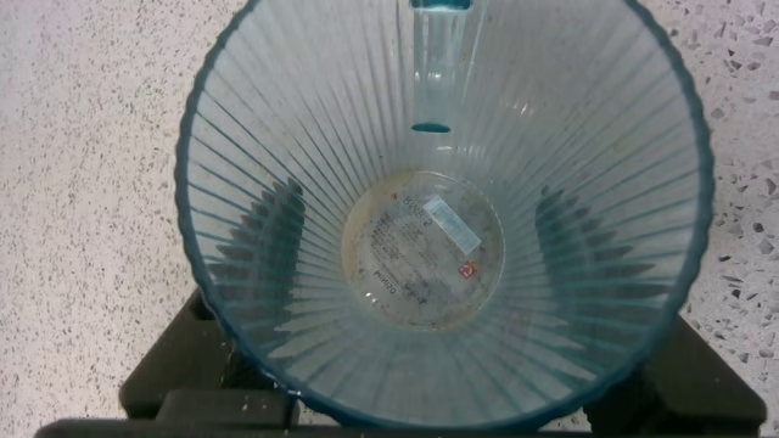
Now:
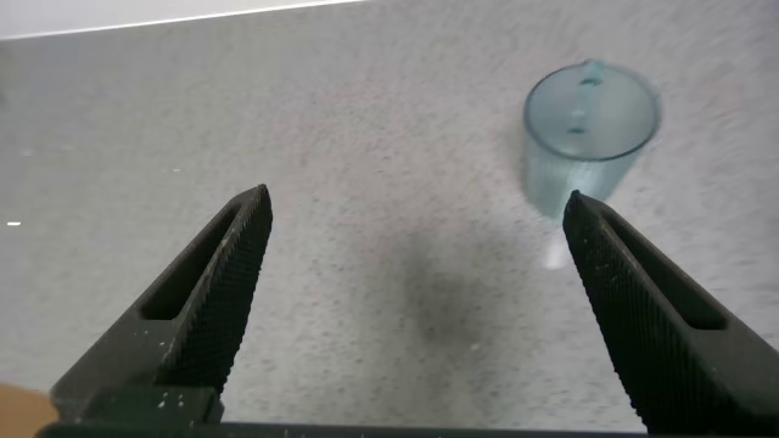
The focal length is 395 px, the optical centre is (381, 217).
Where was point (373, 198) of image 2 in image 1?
[151, 262]
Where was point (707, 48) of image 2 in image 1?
out of view
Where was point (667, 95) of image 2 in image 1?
out of view
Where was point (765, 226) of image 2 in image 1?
out of view
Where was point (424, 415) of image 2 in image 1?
out of view
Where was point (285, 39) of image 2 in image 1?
out of view
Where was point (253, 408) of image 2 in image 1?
out of view
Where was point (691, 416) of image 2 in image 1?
on the gripper
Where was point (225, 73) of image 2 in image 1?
out of view
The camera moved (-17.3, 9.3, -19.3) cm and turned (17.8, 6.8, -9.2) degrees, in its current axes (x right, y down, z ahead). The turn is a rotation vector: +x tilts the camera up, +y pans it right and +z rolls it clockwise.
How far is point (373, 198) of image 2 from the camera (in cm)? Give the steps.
Same point in image 1: (151, 262)
Lens distortion: small
Without the rotation = (151, 262) rotated by (-17.8, -6.8, 9.2) degrees = (46, 355)
Shift in x = 46 - 373 = -327 px
Pixels from centre = 46 - 381 = -335 px
Depth = (focal length * move right - pixels from centre * move ahead) / shift = (395 * (-17.3) - (-335) * (-19.3)) / (-327) = (-6833.5 - 6465.5) / (-327) = -13299 / (-327) = 40.7 cm
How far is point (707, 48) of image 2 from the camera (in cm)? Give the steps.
Same point in image 1: out of view, so can't triangulate
Estimated depth ≈ 38.6 cm
